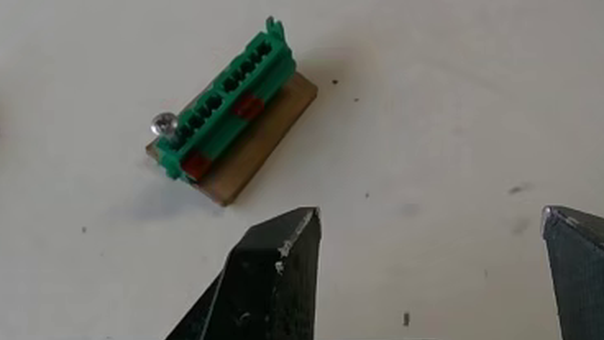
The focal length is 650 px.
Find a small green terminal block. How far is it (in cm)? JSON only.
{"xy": [192, 140], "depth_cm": 16.0}
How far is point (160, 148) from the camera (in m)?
0.159
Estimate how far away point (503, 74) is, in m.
0.189
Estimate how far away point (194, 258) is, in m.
0.163
